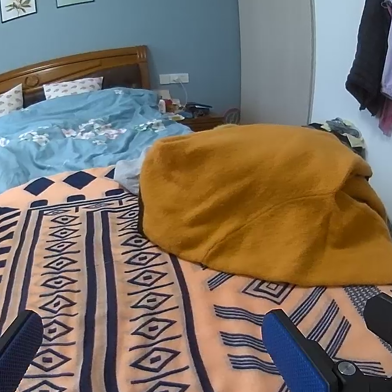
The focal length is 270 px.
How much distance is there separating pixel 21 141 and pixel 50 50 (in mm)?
1228

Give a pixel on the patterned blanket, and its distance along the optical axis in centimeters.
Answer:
(108, 321), 22.0 centimeters

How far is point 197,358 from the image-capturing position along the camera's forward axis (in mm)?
196

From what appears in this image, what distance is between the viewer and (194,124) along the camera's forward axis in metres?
1.978

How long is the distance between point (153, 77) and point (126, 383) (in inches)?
88.91

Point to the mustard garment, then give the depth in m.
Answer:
[260,200], 0.327 m

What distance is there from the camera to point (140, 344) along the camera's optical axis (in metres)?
0.202

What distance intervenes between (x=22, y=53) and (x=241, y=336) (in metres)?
2.318

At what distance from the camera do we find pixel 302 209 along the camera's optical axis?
0.322 metres

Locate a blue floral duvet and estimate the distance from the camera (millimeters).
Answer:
(65, 139), 1028 millimeters

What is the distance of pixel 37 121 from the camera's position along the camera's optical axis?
4.193 feet

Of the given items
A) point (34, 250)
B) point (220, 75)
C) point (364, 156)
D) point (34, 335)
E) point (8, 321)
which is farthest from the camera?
point (220, 75)

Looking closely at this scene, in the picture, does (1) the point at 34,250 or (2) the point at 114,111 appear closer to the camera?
(1) the point at 34,250

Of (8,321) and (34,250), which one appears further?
(34,250)

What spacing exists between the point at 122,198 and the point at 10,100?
1762mm

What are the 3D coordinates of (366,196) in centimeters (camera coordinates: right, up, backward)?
(29.0, 1.0, -38.4)

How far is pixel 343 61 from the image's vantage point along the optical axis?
49.75 inches

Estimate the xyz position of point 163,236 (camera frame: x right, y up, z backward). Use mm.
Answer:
(-39, -48, -313)

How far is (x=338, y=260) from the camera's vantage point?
0.302m

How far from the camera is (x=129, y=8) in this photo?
5.706 ft
